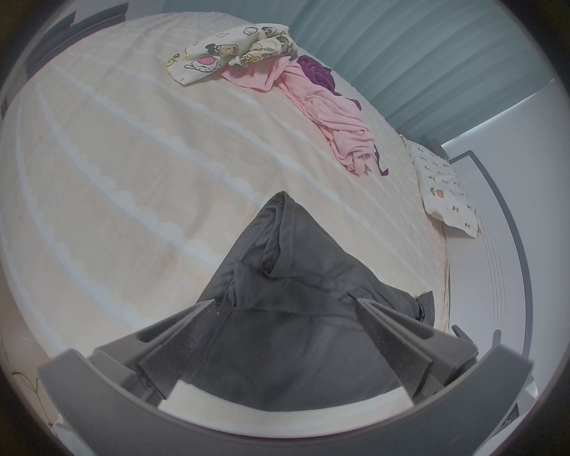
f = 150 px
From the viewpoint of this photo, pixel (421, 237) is 41.6 centimetres away.
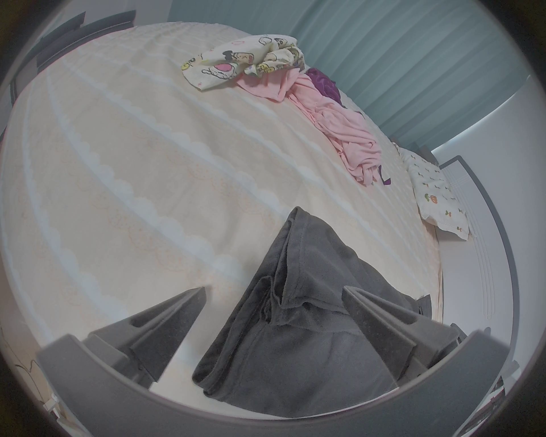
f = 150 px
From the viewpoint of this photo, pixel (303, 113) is 27.3 centimetres away.
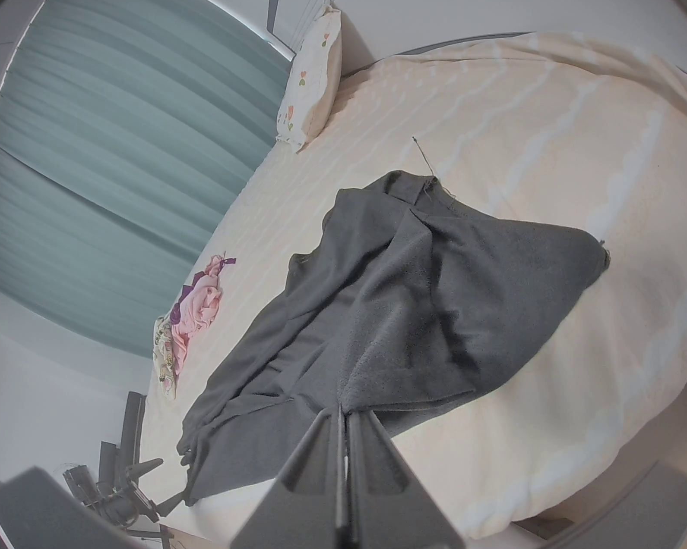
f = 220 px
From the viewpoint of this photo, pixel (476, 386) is 10.1 centimetres away.
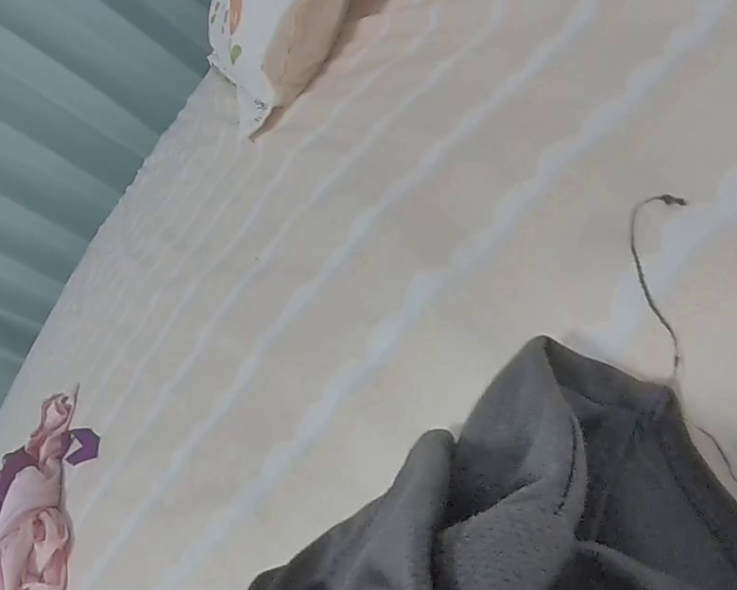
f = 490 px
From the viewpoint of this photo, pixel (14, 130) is 122.0 centimetres away.
